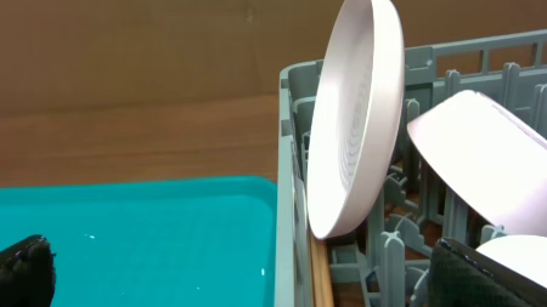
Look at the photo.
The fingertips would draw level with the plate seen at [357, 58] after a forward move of 256 mm.
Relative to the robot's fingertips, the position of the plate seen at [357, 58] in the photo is higher.
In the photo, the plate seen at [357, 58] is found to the right of the gripper.
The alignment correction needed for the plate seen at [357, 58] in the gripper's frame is 100 mm to the right and 26 mm down.
